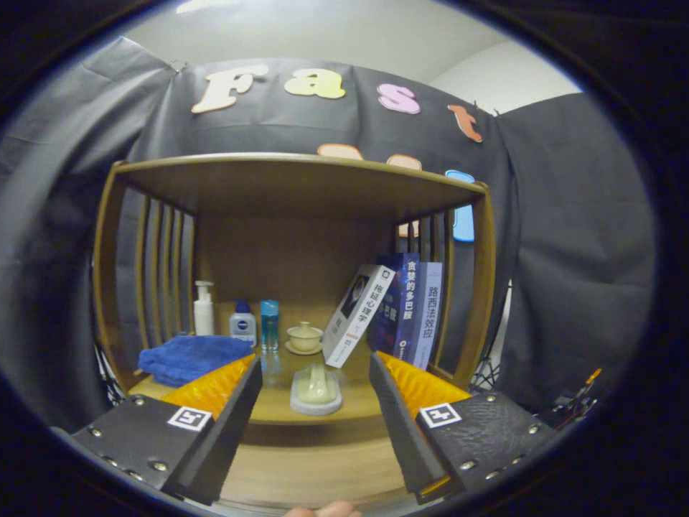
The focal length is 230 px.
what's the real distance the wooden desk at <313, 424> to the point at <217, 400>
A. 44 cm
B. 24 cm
B. 24 cm
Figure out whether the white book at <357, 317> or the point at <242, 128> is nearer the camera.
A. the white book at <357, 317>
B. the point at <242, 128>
A. the white book at <357, 317>
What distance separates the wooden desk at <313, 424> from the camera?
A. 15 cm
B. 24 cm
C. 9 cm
B. 24 cm
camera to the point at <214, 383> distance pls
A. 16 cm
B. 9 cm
B. 9 cm
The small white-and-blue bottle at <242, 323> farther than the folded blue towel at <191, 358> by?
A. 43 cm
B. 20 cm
B. 20 cm
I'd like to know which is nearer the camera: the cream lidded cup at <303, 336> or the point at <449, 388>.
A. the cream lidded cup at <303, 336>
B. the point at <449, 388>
B. the point at <449, 388>
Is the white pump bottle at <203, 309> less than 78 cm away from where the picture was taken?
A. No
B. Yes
B. Yes
